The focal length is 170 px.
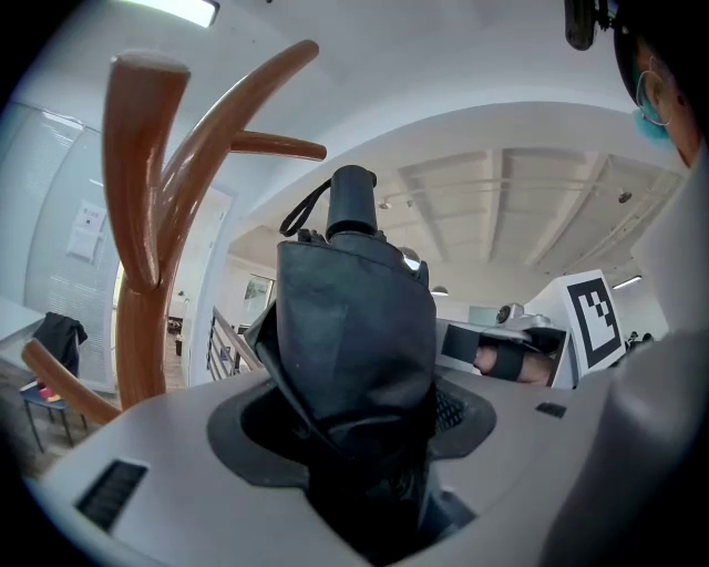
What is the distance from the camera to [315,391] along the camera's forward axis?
0.229ft

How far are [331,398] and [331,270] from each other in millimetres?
60

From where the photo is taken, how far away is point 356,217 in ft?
0.352

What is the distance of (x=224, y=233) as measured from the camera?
162.4cm

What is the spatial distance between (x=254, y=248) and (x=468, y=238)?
592.9 cm

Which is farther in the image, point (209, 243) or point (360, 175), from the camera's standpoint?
point (209, 243)

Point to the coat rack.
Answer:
(137, 256)

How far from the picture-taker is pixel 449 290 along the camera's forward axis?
202.78 inches

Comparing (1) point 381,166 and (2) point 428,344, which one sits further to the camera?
(1) point 381,166

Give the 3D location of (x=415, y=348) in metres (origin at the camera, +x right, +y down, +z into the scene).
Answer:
(0.031, 0.034, 0.078)

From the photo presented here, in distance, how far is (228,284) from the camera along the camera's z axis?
13.565ft

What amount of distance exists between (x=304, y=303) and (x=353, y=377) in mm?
40

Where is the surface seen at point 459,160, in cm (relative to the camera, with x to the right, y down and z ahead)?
(161.0, -186.2, 199.9)

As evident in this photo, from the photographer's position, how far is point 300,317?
0.074 m

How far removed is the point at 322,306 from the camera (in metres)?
0.073

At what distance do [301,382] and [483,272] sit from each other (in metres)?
6.413

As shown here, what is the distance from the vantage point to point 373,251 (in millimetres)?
90

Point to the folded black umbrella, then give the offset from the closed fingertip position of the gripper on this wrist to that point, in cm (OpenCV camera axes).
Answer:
(356, 322), offset (-0.7, -3.5, -3.9)

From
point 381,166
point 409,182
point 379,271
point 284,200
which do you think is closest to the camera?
point 379,271
